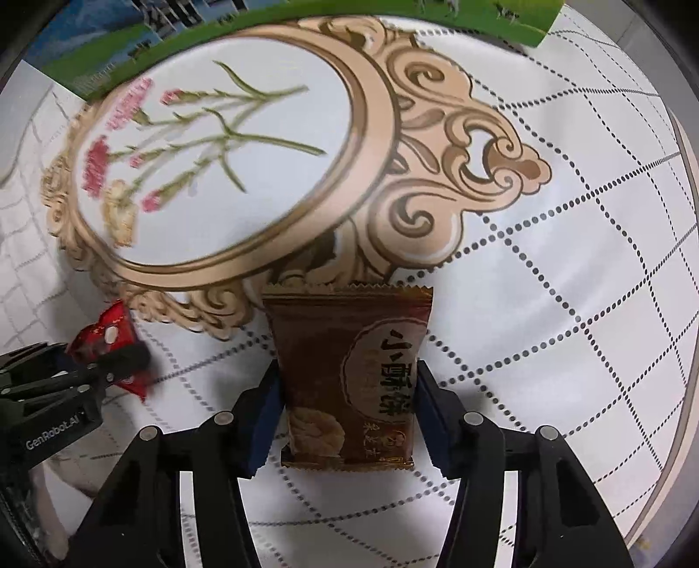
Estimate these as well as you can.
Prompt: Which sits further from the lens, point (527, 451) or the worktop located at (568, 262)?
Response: worktop located at (568, 262)

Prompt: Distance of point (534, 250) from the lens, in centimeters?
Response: 9.1

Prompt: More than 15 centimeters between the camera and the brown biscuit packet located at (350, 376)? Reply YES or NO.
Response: NO

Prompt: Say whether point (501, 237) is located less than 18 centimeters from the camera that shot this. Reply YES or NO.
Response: YES

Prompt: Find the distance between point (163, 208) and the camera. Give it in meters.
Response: 0.105

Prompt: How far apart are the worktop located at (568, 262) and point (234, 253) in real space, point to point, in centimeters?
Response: 14.4

